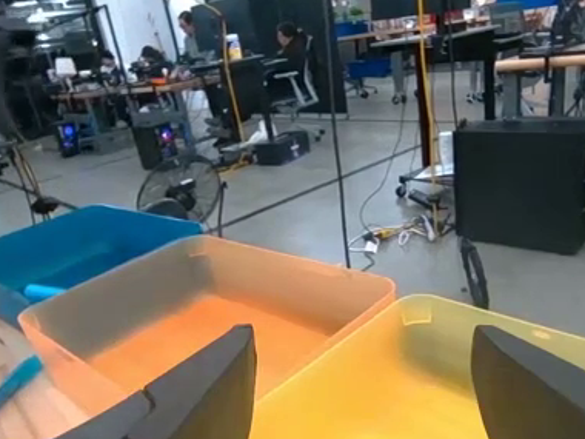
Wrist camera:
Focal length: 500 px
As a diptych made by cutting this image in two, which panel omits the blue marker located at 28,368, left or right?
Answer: right
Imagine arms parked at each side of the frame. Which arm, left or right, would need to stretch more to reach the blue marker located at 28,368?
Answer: right
